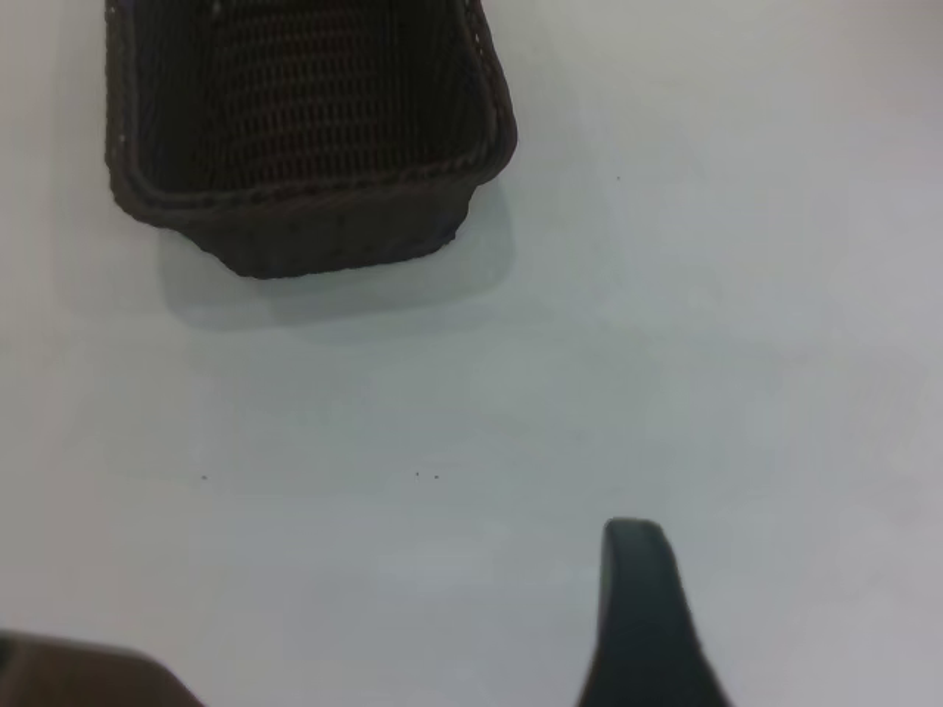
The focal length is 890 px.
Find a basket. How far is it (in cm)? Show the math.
Position in the image: (317, 189)
Edge pixels: (106, 139), (516, 139)
Apparent span = 516 - 106 = 410 px
Actual span ≈ 20.1 cm
Distance = focal length * actual span / apparent span = 890 * 20.1 / 410 = 43.6 cm
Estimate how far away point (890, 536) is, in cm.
45.4
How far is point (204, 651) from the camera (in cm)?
41.5
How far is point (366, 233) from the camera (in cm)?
47.7
